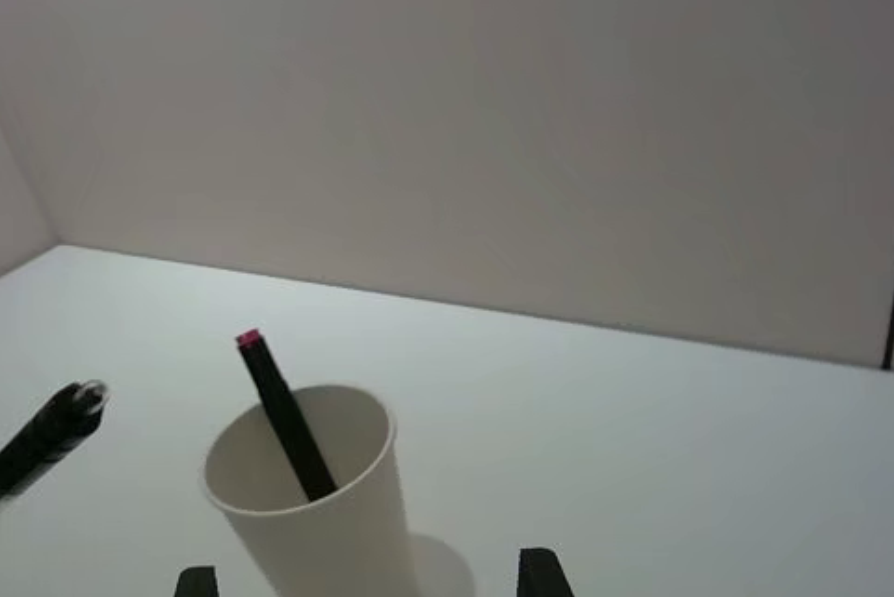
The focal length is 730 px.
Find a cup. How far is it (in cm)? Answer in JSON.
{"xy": [318, 516], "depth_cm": 29.1}
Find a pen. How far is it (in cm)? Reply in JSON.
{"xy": [39, 437], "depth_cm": 16.8}
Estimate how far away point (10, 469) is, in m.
0.180
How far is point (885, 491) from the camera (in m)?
0.372
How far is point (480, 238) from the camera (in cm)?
56.9
